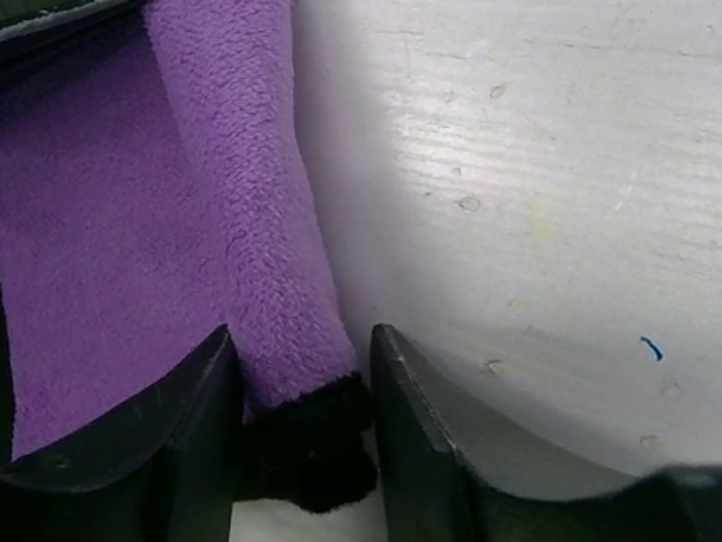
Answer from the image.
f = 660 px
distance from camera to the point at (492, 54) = 147 mm
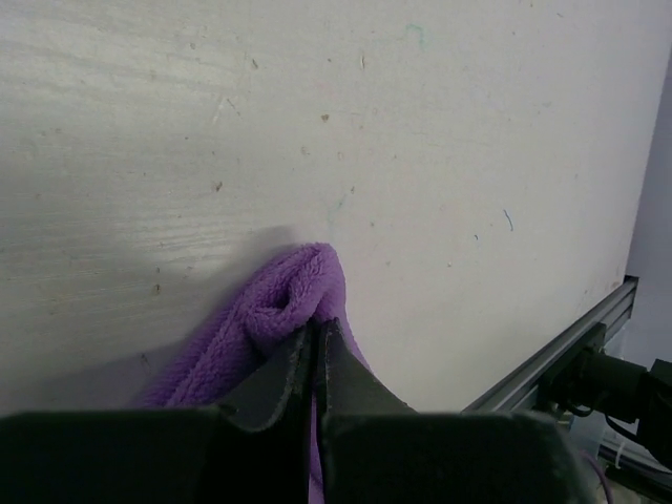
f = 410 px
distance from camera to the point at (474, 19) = 208 mm
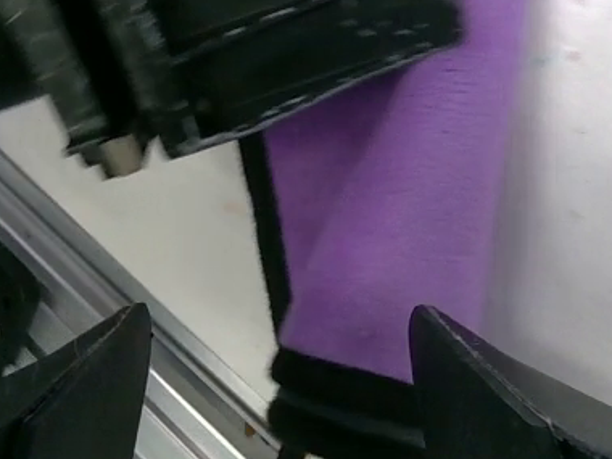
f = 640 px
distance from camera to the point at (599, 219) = 181 mm
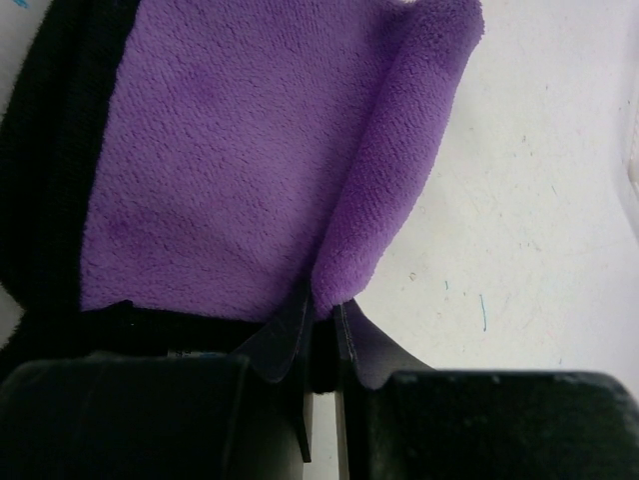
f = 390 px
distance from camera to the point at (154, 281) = 120 mm
